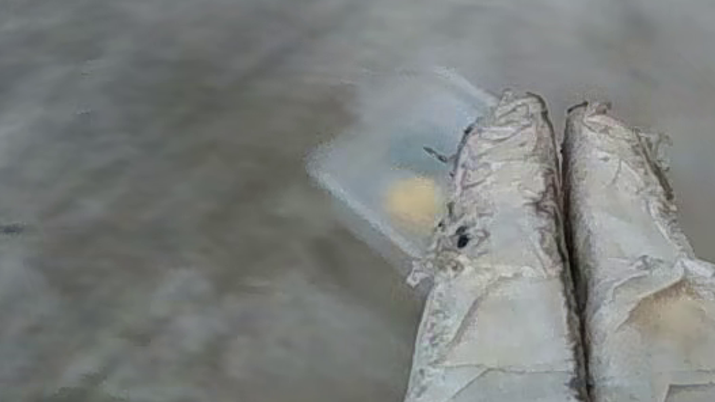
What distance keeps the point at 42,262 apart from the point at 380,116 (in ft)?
1.17

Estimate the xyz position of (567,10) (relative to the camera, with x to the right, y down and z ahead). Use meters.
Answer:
(0.250, -0.226, 1.001)

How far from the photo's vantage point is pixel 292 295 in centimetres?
81.5

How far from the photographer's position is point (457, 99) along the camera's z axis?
0.85 metres

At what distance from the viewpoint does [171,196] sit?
2.934 feet

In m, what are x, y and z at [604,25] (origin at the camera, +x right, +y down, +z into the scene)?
(0.289, -0.206, 0.981)

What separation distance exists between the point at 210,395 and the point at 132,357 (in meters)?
0.08

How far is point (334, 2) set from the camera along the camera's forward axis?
1.04 meters

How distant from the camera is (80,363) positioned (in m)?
0.80

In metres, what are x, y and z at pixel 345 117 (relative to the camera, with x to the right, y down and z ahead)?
(-0.009, -0.089, 0.933)

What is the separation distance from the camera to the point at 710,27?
3.165 ft

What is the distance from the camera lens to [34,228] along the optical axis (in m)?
0.89

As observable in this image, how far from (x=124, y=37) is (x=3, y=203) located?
0.24 meters

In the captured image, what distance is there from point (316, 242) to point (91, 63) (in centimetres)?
35.9

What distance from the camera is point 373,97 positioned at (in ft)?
3.10

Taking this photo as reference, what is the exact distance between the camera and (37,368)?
0.80 m
